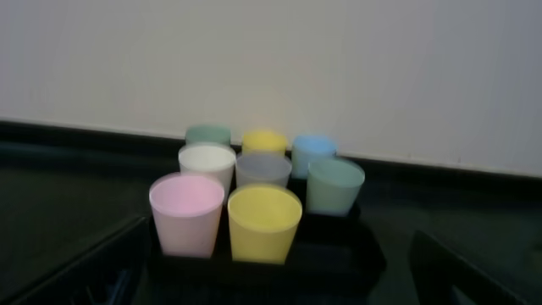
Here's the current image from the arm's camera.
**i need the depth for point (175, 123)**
495 millimetres

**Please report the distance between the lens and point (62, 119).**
498 millimetres

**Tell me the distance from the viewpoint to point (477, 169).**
531 millimetres

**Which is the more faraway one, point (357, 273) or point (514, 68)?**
point (514, 68)

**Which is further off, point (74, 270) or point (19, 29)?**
point (19, 29)

